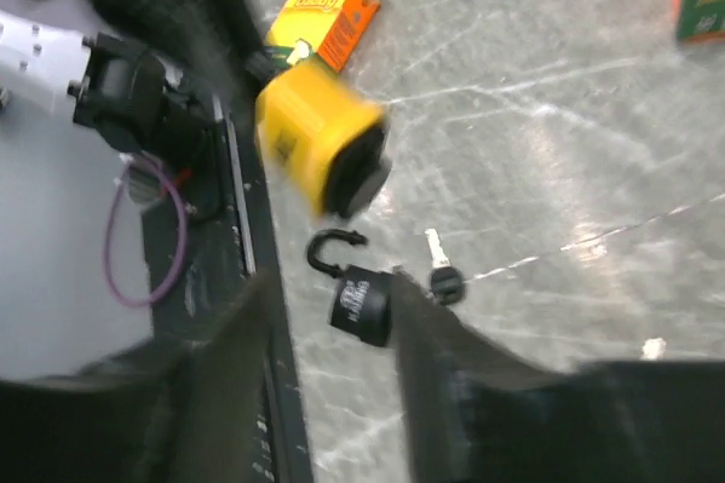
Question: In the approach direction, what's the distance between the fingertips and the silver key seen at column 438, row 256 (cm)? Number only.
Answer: 14.4

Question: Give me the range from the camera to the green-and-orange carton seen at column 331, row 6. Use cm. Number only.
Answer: 45.5

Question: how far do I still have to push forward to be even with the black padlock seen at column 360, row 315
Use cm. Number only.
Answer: 10.0

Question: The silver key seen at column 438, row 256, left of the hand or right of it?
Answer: right

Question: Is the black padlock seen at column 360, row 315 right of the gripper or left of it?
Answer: right

